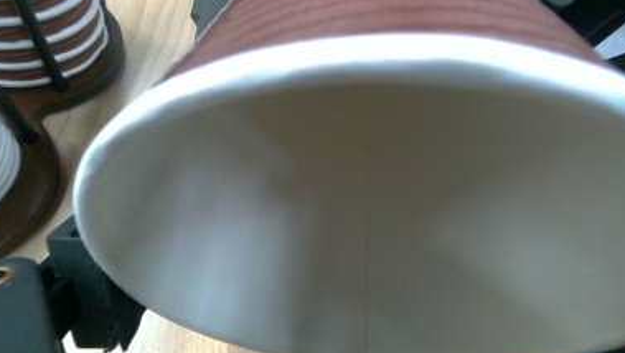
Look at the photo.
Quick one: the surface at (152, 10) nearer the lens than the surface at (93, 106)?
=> Nope
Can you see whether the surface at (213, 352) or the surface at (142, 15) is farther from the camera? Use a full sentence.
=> Looking at the surface at (213, 352) and the surface at (142, 15), the one further back is the surface at (142, 15).
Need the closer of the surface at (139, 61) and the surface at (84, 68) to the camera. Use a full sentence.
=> Comparing the surface at (139, 61) with the surface at (84, 68), the nearer to the camera is the surface at (84, 68).
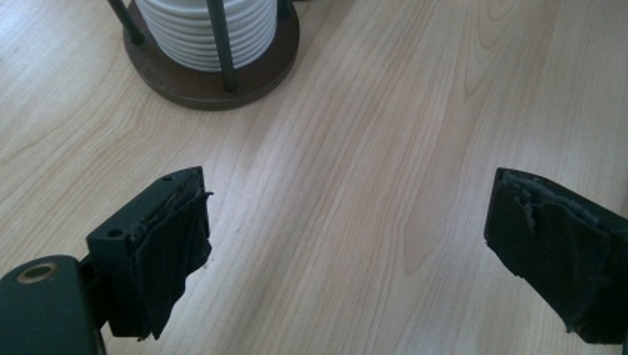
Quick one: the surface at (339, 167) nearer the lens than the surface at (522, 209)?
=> Nope
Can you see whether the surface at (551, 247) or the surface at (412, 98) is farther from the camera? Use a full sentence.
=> Looking at the surface at (551, 247) and the surface at (412, 98), the one further back is the surface at (412, 98).
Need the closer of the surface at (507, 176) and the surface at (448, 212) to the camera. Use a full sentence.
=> Comparing the surface at (507, 176) with the surface at (448, 212), the nearer to the camera is the surface at (507, 176).
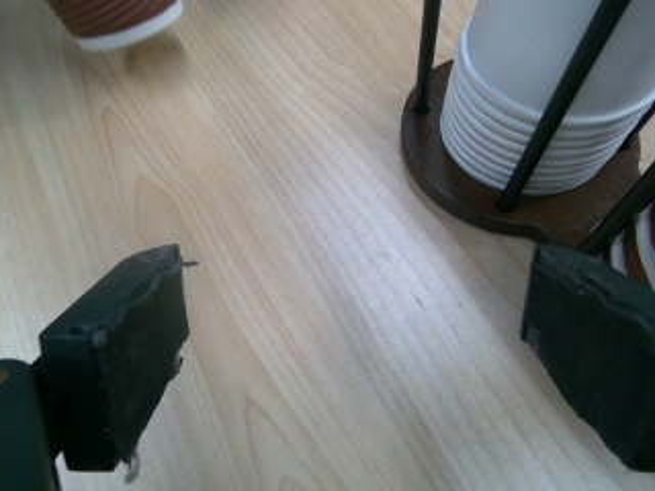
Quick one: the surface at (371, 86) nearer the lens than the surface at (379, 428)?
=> Nope
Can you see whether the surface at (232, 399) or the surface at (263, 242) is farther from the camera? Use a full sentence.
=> Looking at the surface at (232, 399) and the surface at (263, 242), the one further back is the surface at (263, 242).
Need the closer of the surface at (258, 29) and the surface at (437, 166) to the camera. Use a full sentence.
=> Comparing the surface at (258, 29) with the surface at (437, 166), the nearer to the camera is the surface at (437, 166).
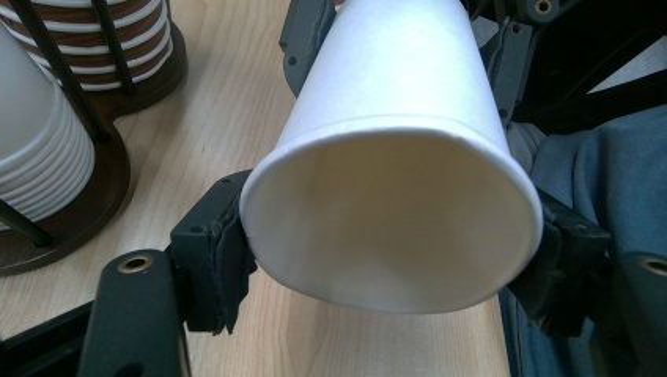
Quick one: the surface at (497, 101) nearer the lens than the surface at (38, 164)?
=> Yep
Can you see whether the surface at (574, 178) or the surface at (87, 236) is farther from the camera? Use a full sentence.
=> Looking at the surface at (574, 178) and the surface at (87, 236), the one further back is the surface at (574, 178).
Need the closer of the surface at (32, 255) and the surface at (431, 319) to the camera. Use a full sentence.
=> Comparing the surface at (32, 255) with the surface at (431, 319), the nearer to the camera is the surface at (32, 255).
